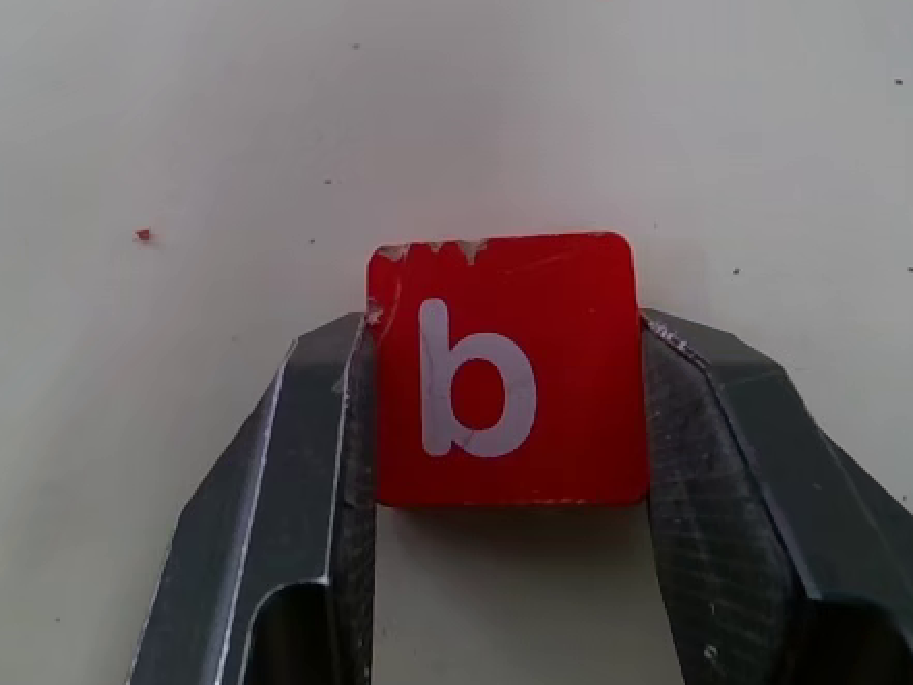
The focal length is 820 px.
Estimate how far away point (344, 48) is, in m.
0.132
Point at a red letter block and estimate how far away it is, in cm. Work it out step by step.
Position in the image: (510, 336)
Opposite edges: (499, 238), (514, 500)
Size in pixels = √((514 − 499)² + (500 − 238)²) = 262 px
True size ≈ 3.1 cm
Distance = focal length × true size / size in pixels = 820 × 3.1 / 262 = 9.7 cm
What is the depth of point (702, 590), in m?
0.072
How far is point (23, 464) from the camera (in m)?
0.114
